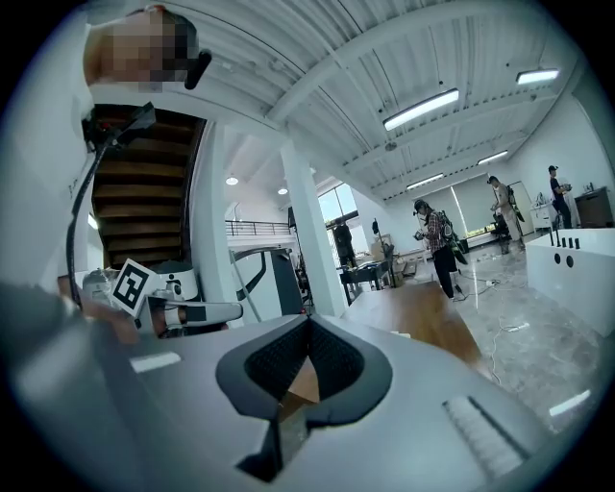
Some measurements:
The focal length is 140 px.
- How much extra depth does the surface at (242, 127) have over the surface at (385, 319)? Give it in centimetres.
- 64 cm
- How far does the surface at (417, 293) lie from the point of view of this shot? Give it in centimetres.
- 75 cm
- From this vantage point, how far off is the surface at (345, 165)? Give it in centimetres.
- 279 cm
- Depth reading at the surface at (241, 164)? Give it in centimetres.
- 497 cm
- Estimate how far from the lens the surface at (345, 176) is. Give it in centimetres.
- 280 cm
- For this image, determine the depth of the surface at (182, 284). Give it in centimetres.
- 114 cm
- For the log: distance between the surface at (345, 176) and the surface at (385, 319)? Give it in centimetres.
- 284 cm
